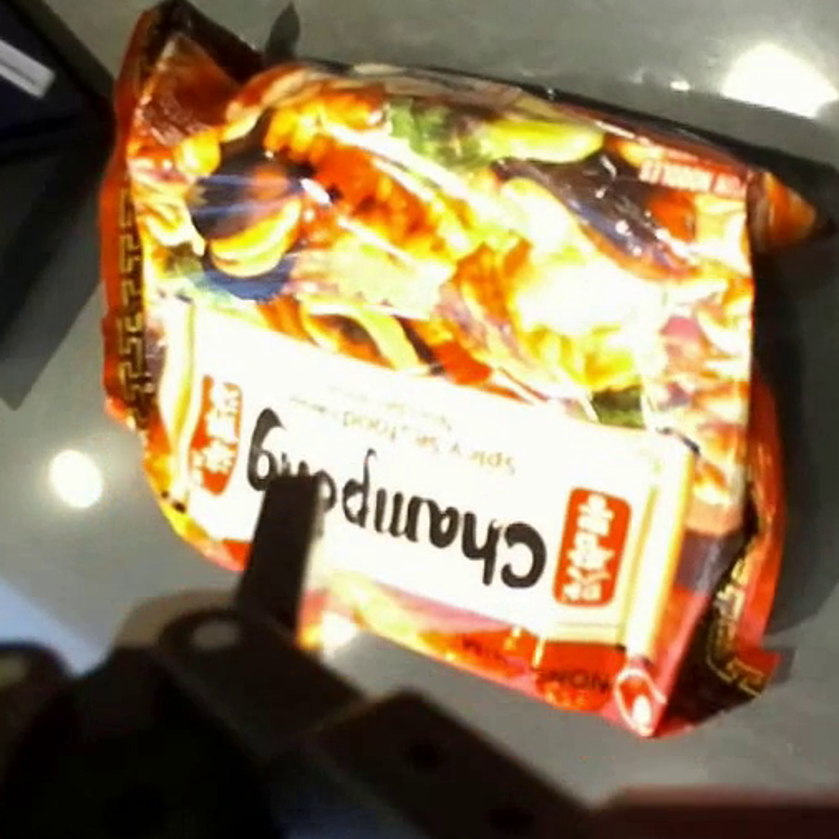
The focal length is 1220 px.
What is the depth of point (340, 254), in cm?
25.3
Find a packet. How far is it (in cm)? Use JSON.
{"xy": [433, 254], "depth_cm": 24.2}
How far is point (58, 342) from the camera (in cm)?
36.4
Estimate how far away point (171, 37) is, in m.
0.270
